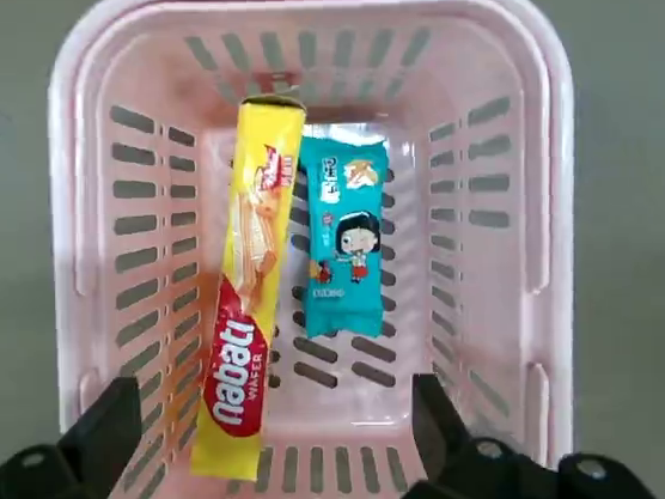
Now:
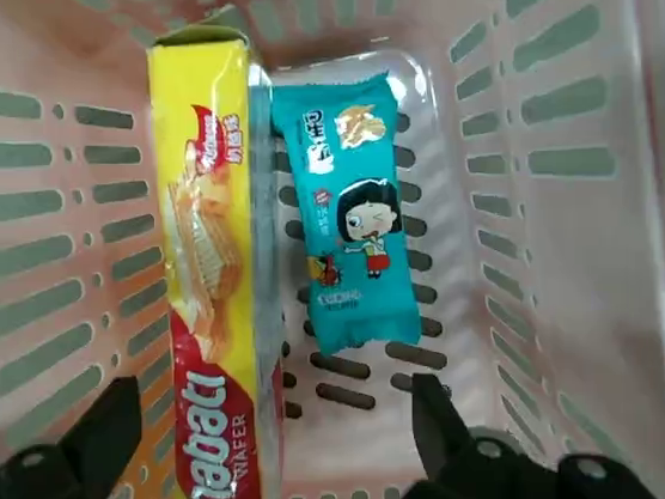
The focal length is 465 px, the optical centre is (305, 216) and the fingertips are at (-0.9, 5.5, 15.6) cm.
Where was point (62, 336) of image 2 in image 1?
[146, 283]
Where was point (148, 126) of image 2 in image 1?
[202, 146]
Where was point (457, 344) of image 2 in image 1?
[405, 344]
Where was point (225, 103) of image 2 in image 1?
[286, 147]
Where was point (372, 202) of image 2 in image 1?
[361, 228]
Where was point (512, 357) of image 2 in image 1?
[442, 351]
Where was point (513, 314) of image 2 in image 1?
[447, 318]
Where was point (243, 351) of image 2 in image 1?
[268, 311]
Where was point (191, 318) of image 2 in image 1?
[238, 283]
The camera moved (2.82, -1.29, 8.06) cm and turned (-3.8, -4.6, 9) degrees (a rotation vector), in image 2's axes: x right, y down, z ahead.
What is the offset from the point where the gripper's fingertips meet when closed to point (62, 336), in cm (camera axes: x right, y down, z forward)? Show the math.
Match in image 1: (146, 283)
Lens distortion: small
With the camera's turn undone = (146, 283) rotated by (3.8, 4.6, -9) degrees = (197, 271)
Parallax in x = 197 − 62 = 135 px
Pixels from centre = 197 − 305 = -108 px
Depth = (focal length × move right − pixels from centre × move ahead) / parallax = (465 × 2.82 − (-108) × 8.06) / 135 = (1311.3 − (-870.48)) / 135 = 2181.78 / 135 = 16.2 cm
Right of the camera = (x − centre x) × depth / focal length = (62 − 305) × 16.2 / 465 = -8.5 cm
Down from the camera = (y − centre y) × depth / focal length = (336 − 216) × 16.2 / 465 = 4.2 cm
Offset = (right, down, depth) − fingertips = (-8.5, 4.2, 16.2) − (-0.9, 5.5, 15.6) = (-7.6, -1.3, 0.6) cm
Would closing now pinch that exact spot? no
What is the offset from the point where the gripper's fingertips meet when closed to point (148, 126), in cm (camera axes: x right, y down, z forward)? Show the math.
Match in image 1: (202, 146)
Lens distortion: small
With the camera's turn undone = (202, 146) rotated by (3.8, 4.6, -9) degrees = (228, 130)
Parallax in x = 228 − 148 = 80 px
Pixels from centre = 228 − 305 = -77 px
Depth = (focal length × move right − pixels from centre × move ahead) / parallax = (465 × 2.82 − (-77) × 8.06) / 80 = (1311.3 − (-620.62)) / 80 = 1931.92 / 80 = 24.1 cm
Right of the camera = (x − centre x) × depth / focal length = (148 − 305) × 24.1 / 465 = -8.1 cm
Down from the camera = (y − centre y) × depth / focal length = (126 − 216) × 24.1 / 465 = -4.7 cm
Offset = (right, down, depth) − fingertips = (-8.1, -4.7, 24.1) − (-0.9, 5.5, 15.6) = (-7.2, -10.2, 8.5) cm
Would closing now pinch that exact spot? no
